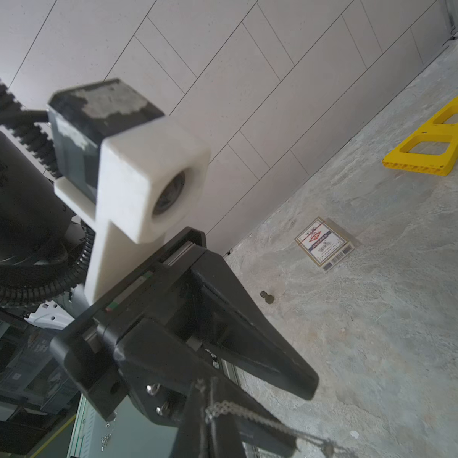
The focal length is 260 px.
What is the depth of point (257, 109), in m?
0.58
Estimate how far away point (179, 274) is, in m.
0.14
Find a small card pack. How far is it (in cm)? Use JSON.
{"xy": [323, 244], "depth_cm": 43.9}
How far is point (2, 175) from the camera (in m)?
0.14
